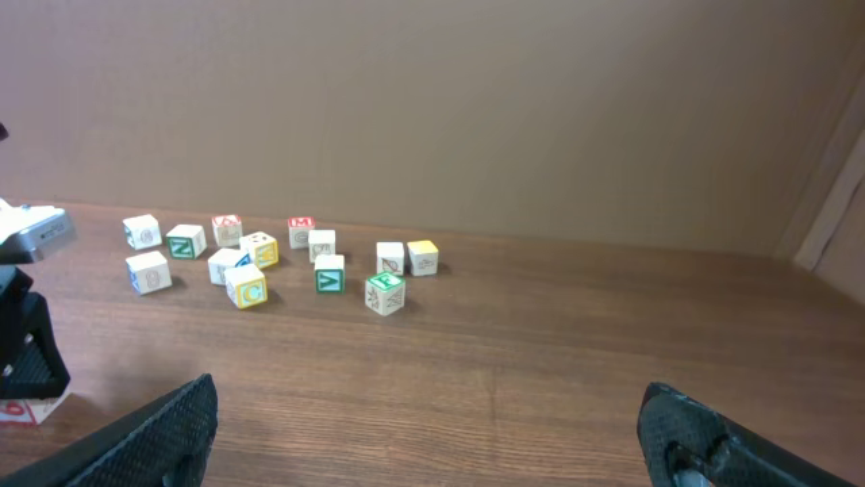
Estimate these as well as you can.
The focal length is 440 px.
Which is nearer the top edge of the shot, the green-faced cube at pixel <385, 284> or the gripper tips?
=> the green-faced cube at pixel <385, 284>
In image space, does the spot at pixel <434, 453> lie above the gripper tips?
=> no
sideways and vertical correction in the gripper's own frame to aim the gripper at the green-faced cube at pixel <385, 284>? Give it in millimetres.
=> left: 44; down: 148
